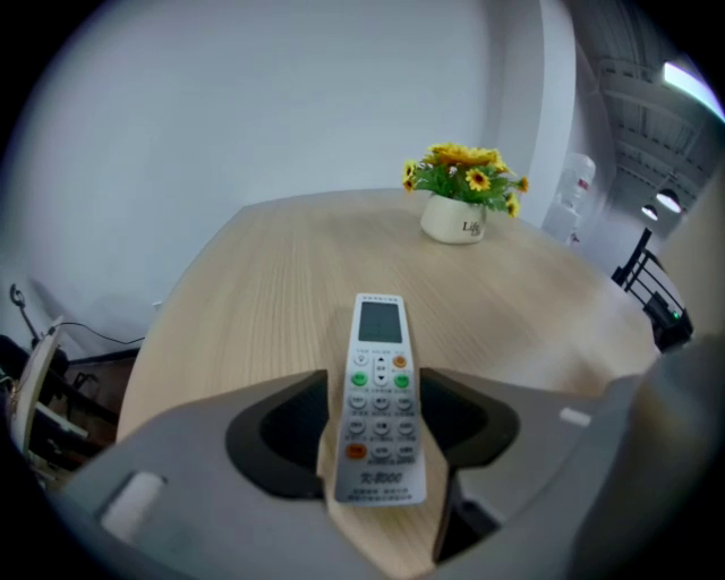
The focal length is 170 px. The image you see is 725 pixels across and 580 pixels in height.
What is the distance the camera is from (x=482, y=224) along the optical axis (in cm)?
26.8

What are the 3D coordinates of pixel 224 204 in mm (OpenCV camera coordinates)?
(-536, -319, 508)

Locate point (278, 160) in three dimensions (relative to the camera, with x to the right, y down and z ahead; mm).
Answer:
(-310, -457, 490)

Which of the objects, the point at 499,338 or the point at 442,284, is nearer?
the point at 499,338

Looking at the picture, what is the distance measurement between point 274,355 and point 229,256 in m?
0.231

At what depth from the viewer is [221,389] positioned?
0.323ft

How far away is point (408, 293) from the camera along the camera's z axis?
186 millimetres

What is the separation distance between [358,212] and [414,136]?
1.718 ft

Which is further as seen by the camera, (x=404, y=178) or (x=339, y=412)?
(x=404, y=178)

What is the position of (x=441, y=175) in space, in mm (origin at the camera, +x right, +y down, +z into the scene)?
(128, -189, 242)

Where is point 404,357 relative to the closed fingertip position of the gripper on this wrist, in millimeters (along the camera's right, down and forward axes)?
(18, -8, -5)

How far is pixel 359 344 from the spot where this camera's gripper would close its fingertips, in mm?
19

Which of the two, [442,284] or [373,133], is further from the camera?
[373,133]

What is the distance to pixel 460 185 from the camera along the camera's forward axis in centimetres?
23.2

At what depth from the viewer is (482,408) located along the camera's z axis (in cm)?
4.8

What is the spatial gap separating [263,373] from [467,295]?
22.0cm

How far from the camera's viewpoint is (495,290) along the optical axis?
0.190 m

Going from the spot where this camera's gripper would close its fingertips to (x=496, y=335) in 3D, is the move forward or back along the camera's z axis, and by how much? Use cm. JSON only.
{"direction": "forward", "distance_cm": 3.0}

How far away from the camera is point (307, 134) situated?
0.464 metres

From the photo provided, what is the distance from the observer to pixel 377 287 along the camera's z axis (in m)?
0.195

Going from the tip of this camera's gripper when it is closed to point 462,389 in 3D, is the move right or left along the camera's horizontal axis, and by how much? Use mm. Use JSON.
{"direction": "right", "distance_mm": 35}

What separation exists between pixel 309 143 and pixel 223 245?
1.586 feet

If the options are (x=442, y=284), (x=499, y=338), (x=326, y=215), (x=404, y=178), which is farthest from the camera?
(x=326, y=215)

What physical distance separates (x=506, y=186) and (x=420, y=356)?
0.315m

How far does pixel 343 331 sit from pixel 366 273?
8.9cm

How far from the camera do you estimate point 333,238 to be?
0.291 m

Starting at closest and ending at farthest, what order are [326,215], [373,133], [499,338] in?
[499,338], [326,215], [373,133]
